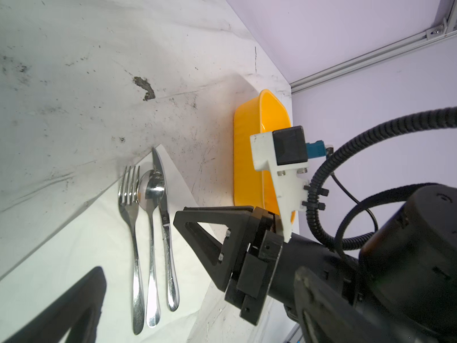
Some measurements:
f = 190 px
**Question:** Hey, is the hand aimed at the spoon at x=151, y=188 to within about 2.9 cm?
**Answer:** No

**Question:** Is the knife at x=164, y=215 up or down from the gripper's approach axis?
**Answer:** Down

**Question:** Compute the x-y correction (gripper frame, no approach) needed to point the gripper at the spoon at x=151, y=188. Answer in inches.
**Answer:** Left by 2.3 in; down by 1.4 in

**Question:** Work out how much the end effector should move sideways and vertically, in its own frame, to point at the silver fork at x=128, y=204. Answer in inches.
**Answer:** Left by 3.1 in; down by 1.5 in

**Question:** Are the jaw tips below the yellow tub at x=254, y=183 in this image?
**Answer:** Yes

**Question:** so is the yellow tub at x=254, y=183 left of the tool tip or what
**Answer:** No

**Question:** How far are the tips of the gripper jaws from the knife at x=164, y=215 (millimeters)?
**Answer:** 157 mm

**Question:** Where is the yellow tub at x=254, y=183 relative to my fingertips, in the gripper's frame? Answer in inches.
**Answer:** Right by 3.6 in; down by 3.2 in; forward by 8.7 in

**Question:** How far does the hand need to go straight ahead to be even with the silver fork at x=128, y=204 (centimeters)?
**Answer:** 11.2 cm

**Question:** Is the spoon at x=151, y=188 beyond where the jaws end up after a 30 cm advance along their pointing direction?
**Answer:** No

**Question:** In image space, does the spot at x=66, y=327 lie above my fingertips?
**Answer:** No

